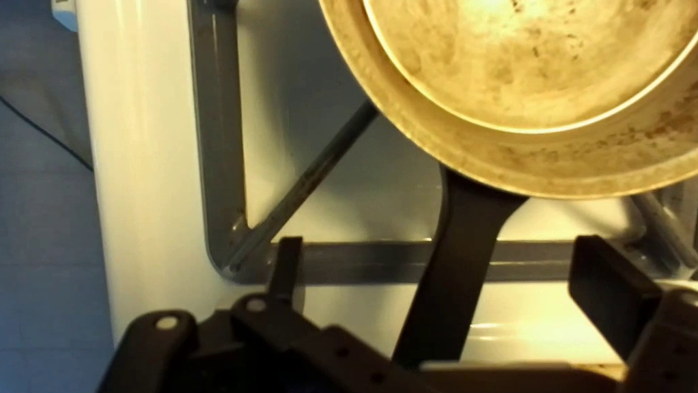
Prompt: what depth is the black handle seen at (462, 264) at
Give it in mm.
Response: Roughly 157 mm

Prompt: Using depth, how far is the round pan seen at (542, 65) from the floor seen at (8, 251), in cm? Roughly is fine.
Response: Roughly 129 cm

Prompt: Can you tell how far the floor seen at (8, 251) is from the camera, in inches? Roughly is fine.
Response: Roughly 45 in

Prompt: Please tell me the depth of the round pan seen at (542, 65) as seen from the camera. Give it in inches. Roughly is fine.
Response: Roughly 7 in

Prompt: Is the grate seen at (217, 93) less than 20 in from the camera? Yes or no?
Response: Yes

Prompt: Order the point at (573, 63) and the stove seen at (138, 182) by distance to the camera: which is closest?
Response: The point at (573, 63)

